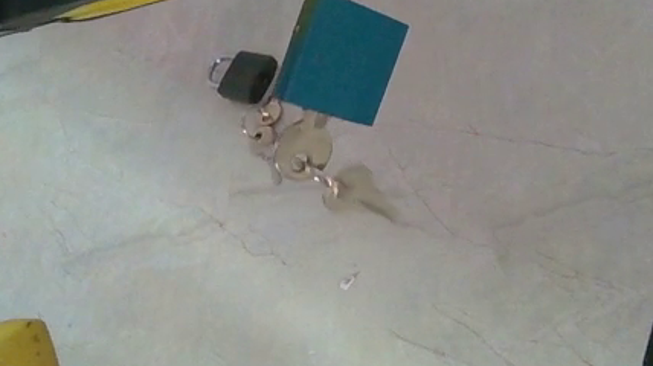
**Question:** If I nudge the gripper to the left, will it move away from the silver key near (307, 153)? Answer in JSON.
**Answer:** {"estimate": false}

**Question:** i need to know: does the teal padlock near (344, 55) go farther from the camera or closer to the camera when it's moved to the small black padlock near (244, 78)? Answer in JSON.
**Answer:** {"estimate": "farther"}

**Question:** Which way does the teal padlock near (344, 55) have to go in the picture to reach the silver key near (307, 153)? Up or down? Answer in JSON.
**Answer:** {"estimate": "down"}

